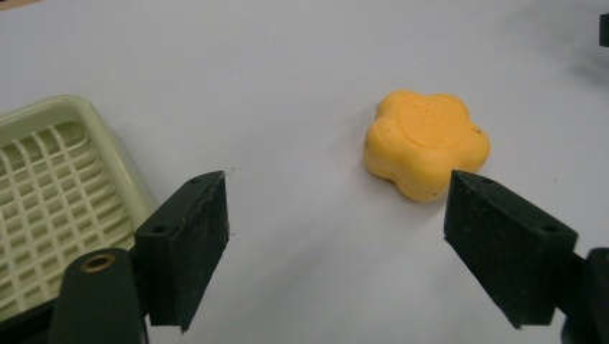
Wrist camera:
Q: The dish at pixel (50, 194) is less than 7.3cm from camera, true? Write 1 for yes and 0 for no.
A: 0
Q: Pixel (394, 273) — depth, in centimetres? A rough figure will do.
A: Looks like 15cm.
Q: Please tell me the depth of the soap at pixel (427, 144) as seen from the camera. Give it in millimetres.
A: Looks like 155mm.
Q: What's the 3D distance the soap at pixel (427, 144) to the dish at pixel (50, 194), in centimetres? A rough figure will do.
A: Best guess: 19cm.
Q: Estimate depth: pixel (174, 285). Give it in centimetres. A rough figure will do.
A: 7cm from the camera.
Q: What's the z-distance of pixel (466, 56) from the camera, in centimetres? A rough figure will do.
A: Pixel (466, 56) sits about 25cm away.
